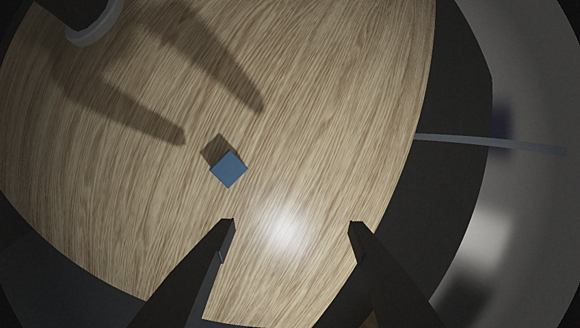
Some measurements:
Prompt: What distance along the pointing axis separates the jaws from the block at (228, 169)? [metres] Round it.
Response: About 0.06 metres.

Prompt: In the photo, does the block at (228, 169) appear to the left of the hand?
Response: Yes.

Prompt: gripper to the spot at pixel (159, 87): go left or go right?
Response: Left.

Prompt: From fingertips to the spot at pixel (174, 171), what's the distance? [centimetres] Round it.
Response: About 14 centimetres.

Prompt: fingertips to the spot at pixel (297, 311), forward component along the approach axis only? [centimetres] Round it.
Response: About 5 centimetres.

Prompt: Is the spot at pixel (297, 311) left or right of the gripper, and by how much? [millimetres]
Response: Right: 11 millimetres.

